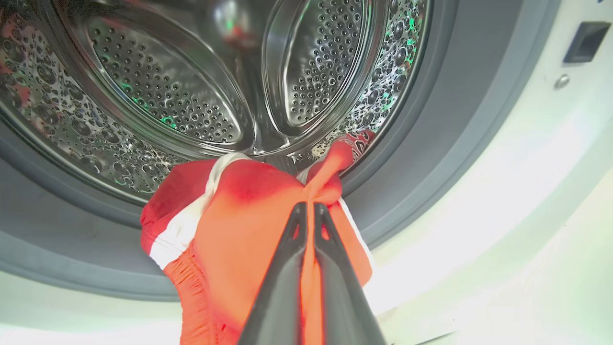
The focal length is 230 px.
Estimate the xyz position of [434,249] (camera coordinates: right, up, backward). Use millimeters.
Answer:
(119, -63, -217)

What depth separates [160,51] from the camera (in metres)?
0.386

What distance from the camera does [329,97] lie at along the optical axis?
0.422 m

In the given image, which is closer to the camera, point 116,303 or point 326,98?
point 116,303

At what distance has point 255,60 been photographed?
1.353 feet

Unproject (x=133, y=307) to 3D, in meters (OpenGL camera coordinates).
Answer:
(-0.137, -0.099, -0.180)

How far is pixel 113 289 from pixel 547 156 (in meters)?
0.321

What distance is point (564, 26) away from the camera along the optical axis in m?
0.114

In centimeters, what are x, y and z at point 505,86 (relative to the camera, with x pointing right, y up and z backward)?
(10.9, 5.3, -12.5)

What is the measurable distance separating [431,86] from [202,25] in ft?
1.271

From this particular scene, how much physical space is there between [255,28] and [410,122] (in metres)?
0.339

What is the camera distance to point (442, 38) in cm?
13.9

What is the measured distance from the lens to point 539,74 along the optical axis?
13.0 centimetres

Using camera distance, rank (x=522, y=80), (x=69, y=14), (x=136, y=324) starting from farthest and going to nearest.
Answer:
(x=69, y=14) > (x=136, y=324) > (x=522, y=80)

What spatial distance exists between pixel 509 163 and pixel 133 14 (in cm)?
52.6

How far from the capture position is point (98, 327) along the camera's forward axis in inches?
6.90

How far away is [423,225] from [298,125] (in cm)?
31.7

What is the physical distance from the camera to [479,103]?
131 millimetres

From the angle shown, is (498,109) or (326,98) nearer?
(498,109)

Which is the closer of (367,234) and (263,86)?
(367,234)

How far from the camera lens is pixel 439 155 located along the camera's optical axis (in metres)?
0.153

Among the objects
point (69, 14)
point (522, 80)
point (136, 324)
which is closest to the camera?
point (522, 80)

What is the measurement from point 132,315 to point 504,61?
0.301 metres
